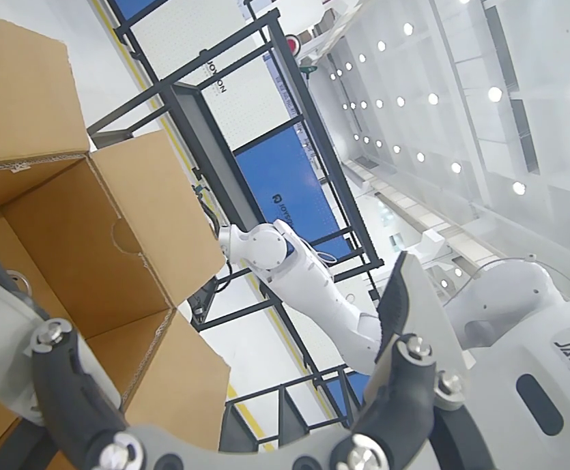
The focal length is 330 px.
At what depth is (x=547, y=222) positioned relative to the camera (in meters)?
5.152

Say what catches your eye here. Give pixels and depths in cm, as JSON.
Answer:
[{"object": "box wall", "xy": [87, 264], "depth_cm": 40.1}]

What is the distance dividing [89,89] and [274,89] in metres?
1.519

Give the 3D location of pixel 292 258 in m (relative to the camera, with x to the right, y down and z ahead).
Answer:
(0.013, 0.045, 0.628)

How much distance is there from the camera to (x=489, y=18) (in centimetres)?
445.9

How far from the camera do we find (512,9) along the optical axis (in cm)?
415.3

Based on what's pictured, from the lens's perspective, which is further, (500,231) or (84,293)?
(500,231)

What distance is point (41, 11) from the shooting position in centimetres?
169.1

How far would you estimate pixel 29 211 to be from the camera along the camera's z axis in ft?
1.237

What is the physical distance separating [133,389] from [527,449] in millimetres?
376

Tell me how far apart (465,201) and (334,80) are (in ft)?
11.093

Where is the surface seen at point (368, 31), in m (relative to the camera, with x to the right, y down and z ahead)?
(1.509, -3.699, 6.106)

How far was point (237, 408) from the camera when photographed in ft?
6.480

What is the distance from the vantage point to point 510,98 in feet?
15.624

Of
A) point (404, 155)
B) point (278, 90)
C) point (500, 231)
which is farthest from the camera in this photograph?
point (404, 155)

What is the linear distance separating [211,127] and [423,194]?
6407mm

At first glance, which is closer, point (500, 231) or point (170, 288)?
point (170, 288)

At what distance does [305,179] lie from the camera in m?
3.130
